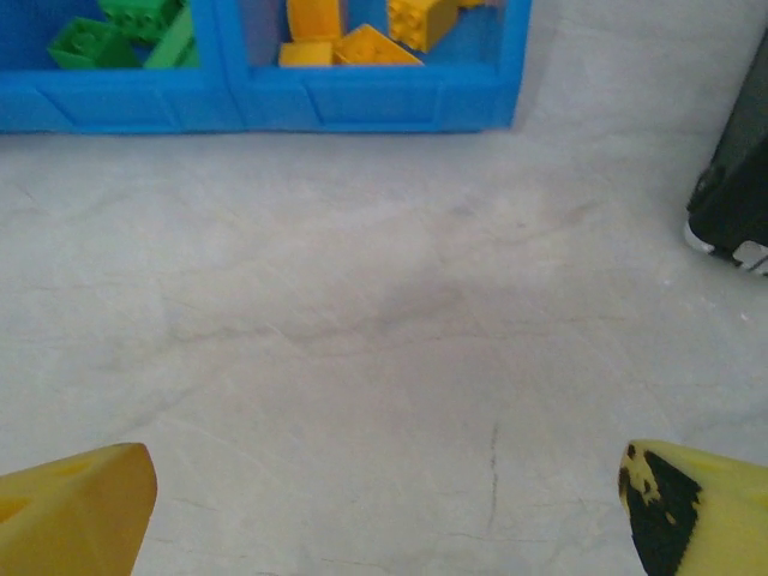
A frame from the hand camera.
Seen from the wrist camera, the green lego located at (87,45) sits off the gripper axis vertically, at 8.1 cm up.
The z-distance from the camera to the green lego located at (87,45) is 29.3 cm.
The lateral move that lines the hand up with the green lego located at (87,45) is 18.6 cm left.
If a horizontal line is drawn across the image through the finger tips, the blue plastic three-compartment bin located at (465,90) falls above it.
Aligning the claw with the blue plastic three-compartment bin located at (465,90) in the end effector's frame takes 4.2 cm right and 5.8 cm up.
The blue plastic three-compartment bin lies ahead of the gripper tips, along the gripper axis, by 19.3 cm.
